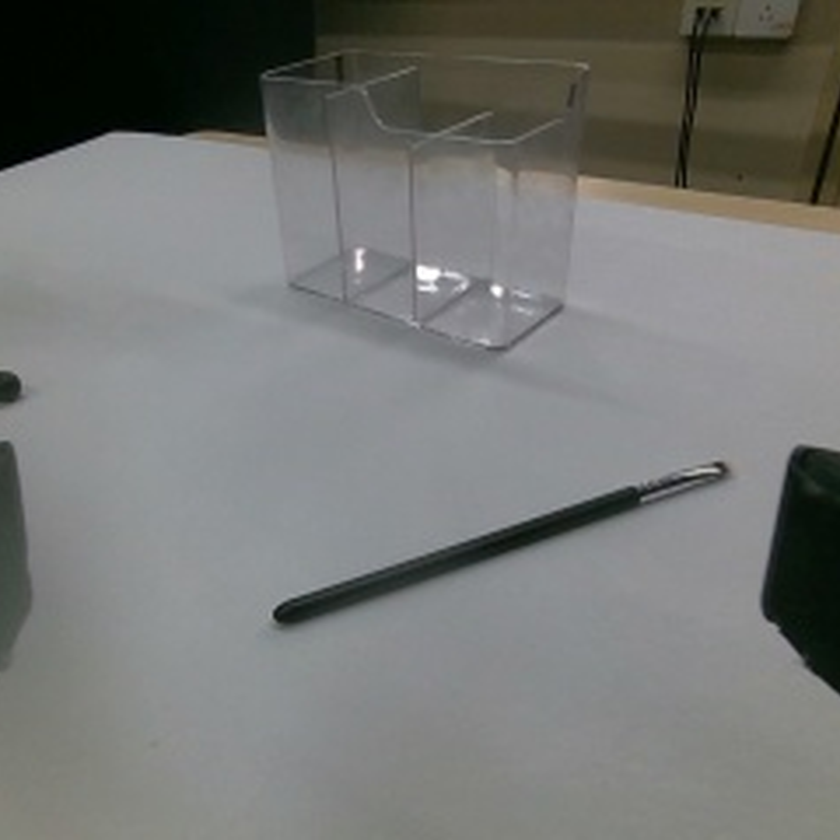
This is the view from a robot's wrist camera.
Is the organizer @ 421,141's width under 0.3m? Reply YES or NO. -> YES
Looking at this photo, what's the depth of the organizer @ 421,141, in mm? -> I'd estimate 282mm.
